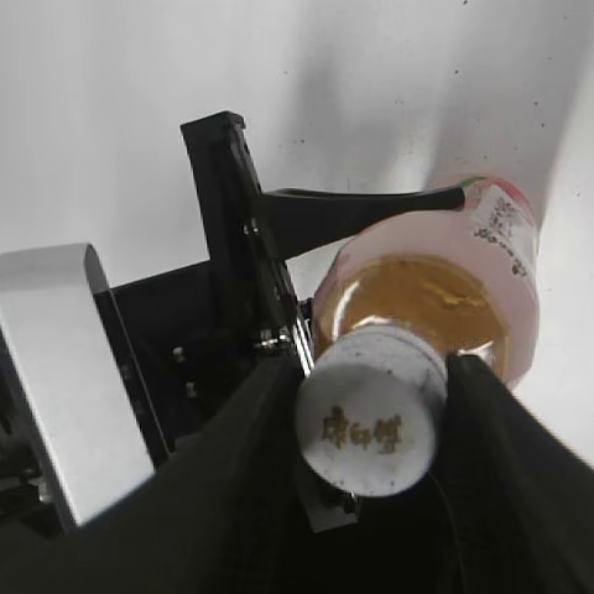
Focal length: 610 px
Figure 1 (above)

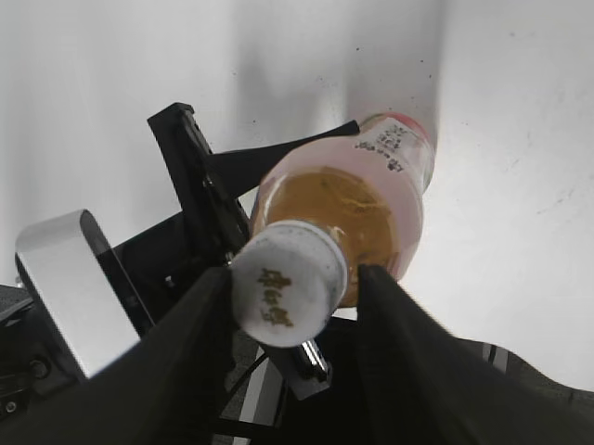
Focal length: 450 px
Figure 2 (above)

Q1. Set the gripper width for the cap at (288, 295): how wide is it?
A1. about 2.6 cm

